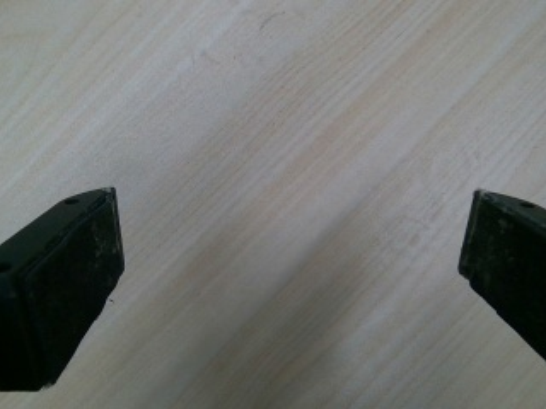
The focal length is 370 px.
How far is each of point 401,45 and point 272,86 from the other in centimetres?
5.4

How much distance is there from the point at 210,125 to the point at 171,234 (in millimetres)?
42

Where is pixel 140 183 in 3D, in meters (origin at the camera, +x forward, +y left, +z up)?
(0.133, 0.048, 0.008)

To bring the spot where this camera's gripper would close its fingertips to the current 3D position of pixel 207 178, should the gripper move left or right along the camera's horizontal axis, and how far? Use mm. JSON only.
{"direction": "left", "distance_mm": 32}

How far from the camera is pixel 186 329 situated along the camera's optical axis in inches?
5.06

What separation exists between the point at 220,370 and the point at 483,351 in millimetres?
95

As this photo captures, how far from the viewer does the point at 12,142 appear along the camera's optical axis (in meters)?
0.13

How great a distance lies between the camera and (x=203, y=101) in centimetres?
13.7

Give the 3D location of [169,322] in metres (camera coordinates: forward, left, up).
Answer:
(0.129, 0.036, -0.041)

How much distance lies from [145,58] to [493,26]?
0.14 m

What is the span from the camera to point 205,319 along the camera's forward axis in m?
0.13

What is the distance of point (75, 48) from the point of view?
0.14m

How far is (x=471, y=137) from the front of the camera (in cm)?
14.3

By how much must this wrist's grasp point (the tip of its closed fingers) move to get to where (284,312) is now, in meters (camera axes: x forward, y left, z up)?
(0.020, 0.004, -0.036)

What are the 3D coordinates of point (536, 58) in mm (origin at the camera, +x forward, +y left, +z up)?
(148, -105, 58)

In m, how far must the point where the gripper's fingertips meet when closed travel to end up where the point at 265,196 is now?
0.03

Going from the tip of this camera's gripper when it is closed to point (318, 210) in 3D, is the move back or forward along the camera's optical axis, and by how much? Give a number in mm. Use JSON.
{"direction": "forward", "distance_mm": 24}

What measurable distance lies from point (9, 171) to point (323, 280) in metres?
0.12

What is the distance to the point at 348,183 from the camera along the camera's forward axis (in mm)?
138

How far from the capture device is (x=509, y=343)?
136 millimetres

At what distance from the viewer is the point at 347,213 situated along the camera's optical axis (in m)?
0.14

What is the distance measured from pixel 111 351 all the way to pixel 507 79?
0.591 ft
